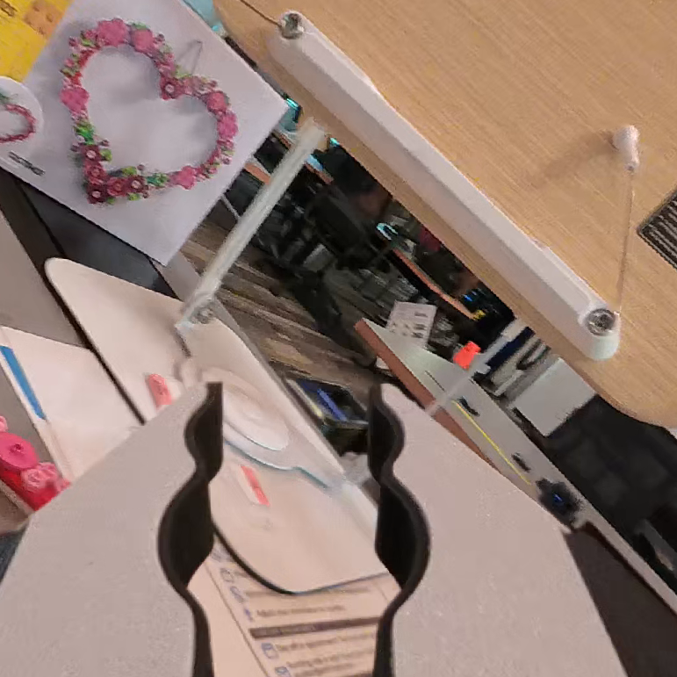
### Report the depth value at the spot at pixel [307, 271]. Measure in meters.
The depth of the spot at pixel [307, 271] is 4.833 m.

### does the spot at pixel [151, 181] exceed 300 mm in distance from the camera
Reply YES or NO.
YES

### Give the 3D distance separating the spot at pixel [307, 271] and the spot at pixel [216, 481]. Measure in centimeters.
The straight-line distance between the spot at pixel [307, 271] and the spot at pixel [216, 481] is 454.4 cm.

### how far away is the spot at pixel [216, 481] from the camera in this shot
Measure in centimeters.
From the viewpoint of this photo, the spot at pixel [216, 481] is 31.4 cm away.

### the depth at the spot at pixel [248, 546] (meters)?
Relative to the camera, the spot at pixel [248, 546] sits at a depth of 0.290 m.

